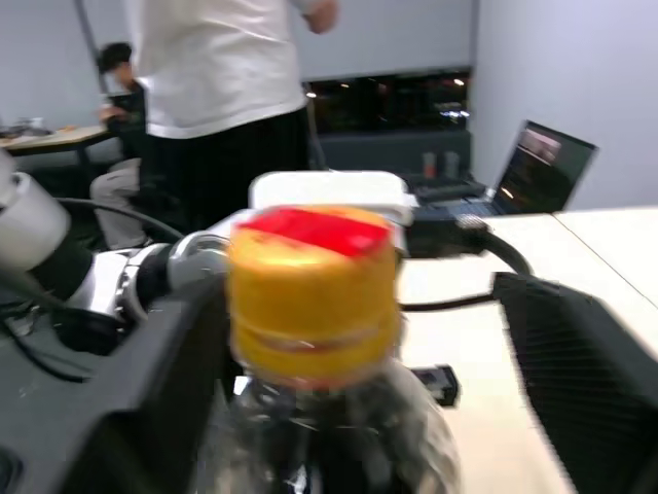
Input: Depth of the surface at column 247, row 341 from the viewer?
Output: From where the picture was taken, the surface at column 247, row 341 is about 7.4 cm away.
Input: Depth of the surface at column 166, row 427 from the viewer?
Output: From where the picture was taken, the surface at column 166, row 427 is about 6.0 cm away.
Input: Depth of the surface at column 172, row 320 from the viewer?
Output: From where the picture was taken, the surface at column 172, row 320 is about 6.9 cm away.
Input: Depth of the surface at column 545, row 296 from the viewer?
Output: From where the picture was taken, the surface at column 545, row 296 is about 8.0 cm away.
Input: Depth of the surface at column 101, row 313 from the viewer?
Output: From where the picture was taken, the surface at column 101, row 313 is about 28.6 cm away.
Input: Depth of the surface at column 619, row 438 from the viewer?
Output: From where the picture was taken, the surface at column 619, row 438 is about 6.2 cm away.
